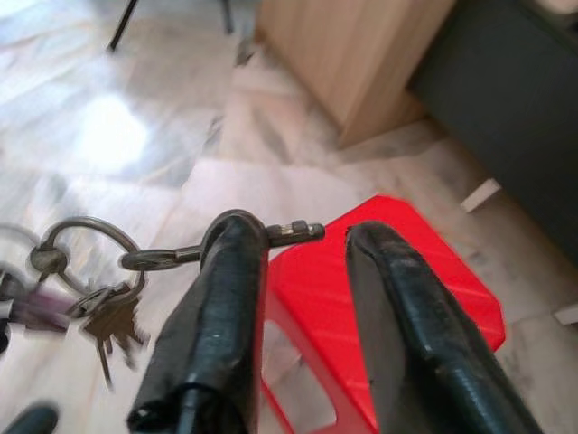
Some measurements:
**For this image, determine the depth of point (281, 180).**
Around 43 inches.

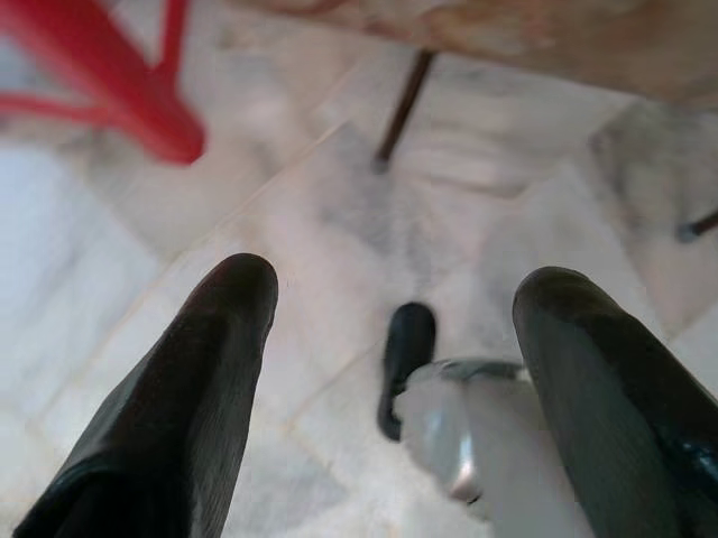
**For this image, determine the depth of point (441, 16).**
Around 15 inches.

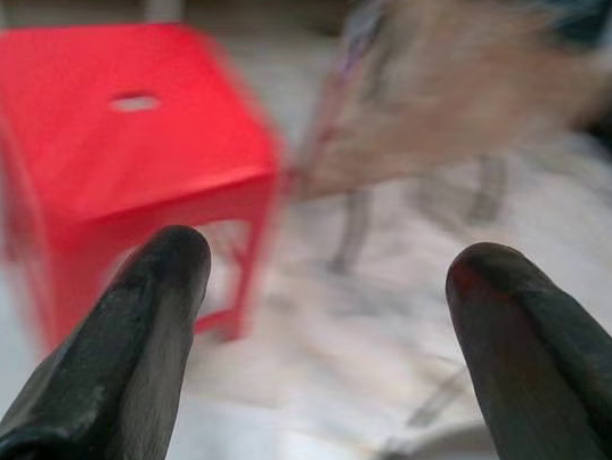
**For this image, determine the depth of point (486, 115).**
Around 35 inches.

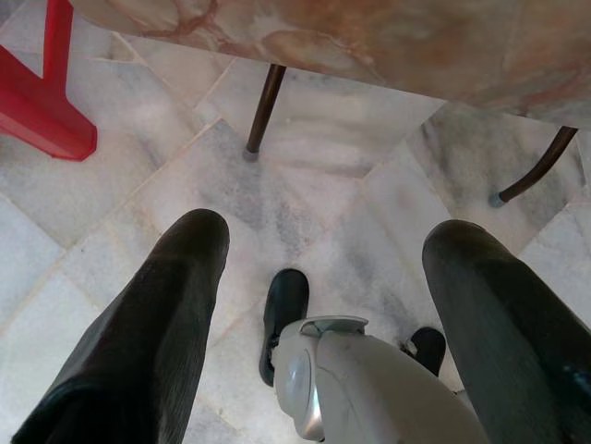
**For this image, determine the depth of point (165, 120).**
Around 25 inches.

